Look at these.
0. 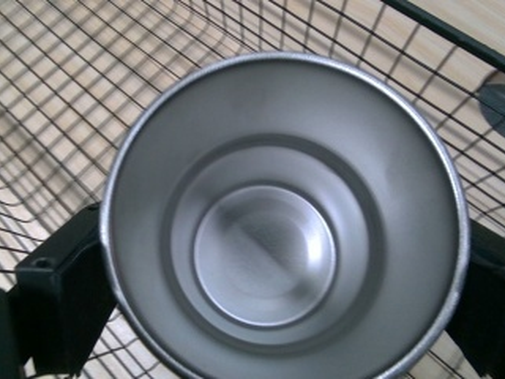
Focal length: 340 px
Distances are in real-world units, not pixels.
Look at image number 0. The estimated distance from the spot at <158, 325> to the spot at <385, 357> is 43 millimetres.
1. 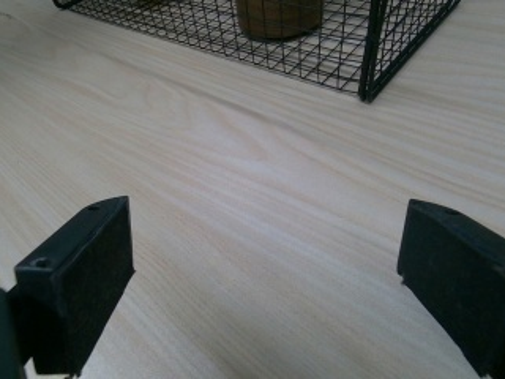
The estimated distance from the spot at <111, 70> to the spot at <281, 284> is 226 millimetres.
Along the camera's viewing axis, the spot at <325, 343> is 125 millimetres out.
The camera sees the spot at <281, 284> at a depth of 141 millimetres.
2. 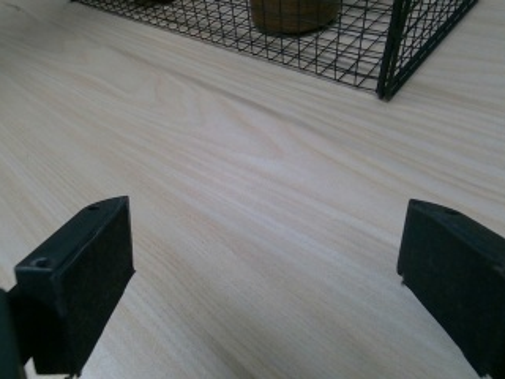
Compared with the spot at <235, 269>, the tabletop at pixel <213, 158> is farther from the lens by 43 millimetres.
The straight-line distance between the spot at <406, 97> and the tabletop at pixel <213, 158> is 116 millimetres.
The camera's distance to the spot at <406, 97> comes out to 202 millimetres.
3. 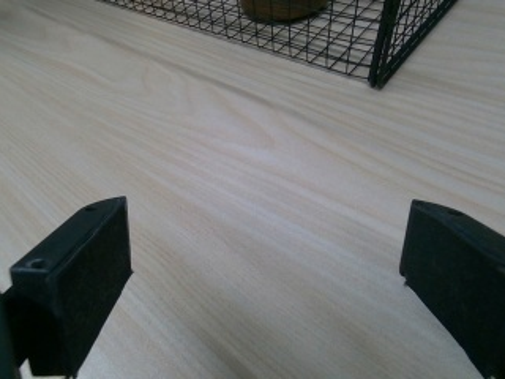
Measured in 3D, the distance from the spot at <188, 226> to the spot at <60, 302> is 93 millimetres.
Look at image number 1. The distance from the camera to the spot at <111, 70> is 271 millimetres.
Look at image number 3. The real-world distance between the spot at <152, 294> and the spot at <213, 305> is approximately 26 millimetres.
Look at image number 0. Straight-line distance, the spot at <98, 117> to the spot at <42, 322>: 144 millimetres.
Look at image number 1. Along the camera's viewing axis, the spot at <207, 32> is 291 millimetres out.
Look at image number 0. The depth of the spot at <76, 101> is 185 millimetres.
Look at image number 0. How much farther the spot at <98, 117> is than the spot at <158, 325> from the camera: 116 millimetres.
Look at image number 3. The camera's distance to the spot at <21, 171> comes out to 185 millimetres.
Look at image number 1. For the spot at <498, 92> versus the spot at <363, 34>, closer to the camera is the spot at <498, 92>.
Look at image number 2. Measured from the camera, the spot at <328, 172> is 172 millimetres away.
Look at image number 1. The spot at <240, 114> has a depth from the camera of 214 millimetres.
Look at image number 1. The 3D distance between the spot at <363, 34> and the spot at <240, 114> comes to 119 millimetres.
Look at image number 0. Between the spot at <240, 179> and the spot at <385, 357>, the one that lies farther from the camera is the spot at <240, 179>.
